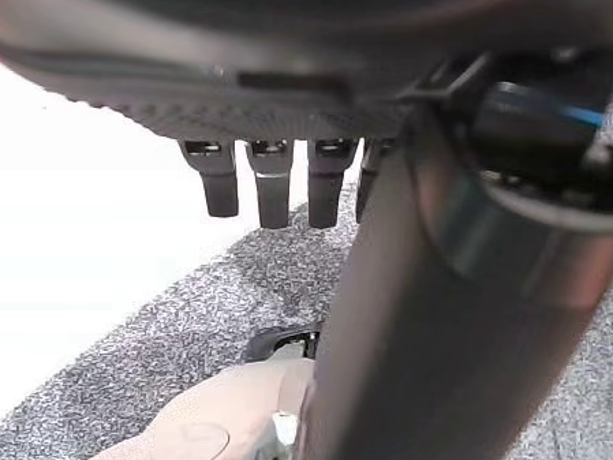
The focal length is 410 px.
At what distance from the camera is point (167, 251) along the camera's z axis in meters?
0.492

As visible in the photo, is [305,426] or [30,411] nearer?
[305,426]

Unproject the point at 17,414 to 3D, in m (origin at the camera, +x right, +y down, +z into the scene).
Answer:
(-0.324, 0.206, 0.449)

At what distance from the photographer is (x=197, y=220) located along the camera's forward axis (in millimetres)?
501

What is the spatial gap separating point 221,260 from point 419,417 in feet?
1.474

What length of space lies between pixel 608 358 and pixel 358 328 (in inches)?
22.64

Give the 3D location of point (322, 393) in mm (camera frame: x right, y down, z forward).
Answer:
(3, 29, 72)

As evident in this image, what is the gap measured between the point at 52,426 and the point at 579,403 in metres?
0.606

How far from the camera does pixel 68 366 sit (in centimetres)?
46.2

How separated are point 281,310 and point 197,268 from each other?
4.48 inches

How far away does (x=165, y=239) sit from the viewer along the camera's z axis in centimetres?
49.5

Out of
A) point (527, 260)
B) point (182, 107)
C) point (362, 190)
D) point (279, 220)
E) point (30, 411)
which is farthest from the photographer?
point (30, 411)

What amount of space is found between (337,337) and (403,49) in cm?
4.3

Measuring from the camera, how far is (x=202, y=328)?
477 mm

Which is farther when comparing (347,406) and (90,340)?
(90,340)

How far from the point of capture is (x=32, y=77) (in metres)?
0.061

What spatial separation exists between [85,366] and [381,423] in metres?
0.496

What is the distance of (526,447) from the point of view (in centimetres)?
46.8

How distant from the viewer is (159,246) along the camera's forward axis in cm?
49.3

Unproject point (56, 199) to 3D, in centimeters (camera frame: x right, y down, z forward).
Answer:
(-30.4, -3.6, 49.7)

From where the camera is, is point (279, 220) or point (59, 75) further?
point (279, 220)

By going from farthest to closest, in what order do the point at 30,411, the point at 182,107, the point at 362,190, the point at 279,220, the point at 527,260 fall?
the point at 30,411, the point at 279,220, the point at 362,190, the point at 182,107, the point at 527,260

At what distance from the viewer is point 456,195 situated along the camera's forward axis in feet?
0.161
